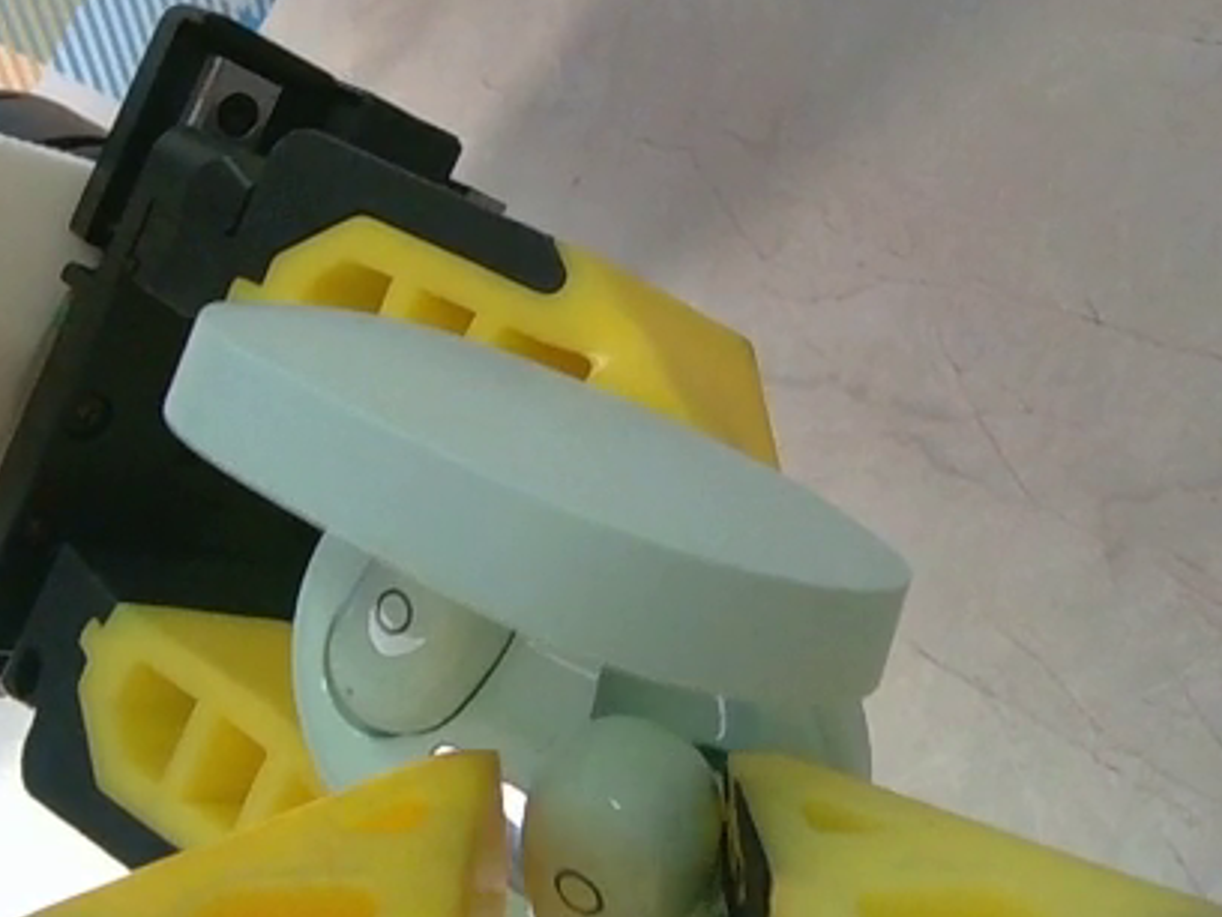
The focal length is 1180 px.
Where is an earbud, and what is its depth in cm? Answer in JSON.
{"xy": [624, 807], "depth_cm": 8.3}
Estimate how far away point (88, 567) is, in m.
0.138
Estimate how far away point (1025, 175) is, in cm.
33.5
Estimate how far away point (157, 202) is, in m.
0.138
